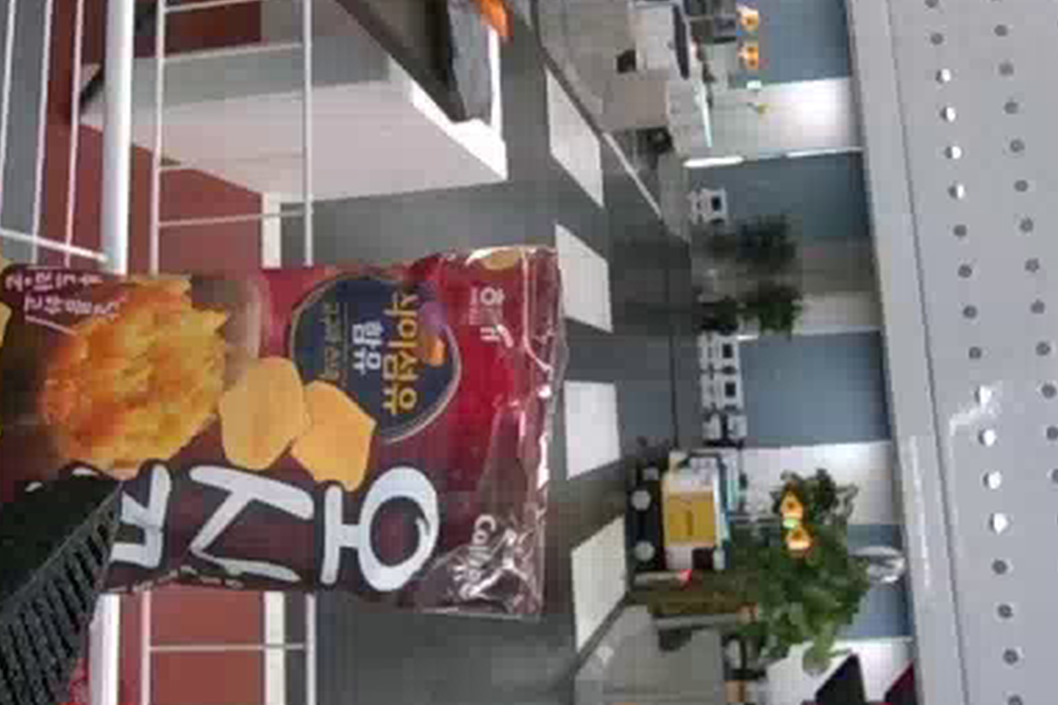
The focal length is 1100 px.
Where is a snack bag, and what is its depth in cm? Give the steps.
Location: (309, 428)
Edges: (242, 586), (262, 273)
Apparent size = sqrt((262 - 242)^2 + (586 - 273)^2) = 314 px
True size ≈ 11.8 cm
Depth = focal length * true size / apparent size = 1100 * 11.8 / 314 = 41.3 cm
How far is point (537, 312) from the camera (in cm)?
47.0
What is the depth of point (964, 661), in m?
0.398
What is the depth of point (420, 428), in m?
0.431
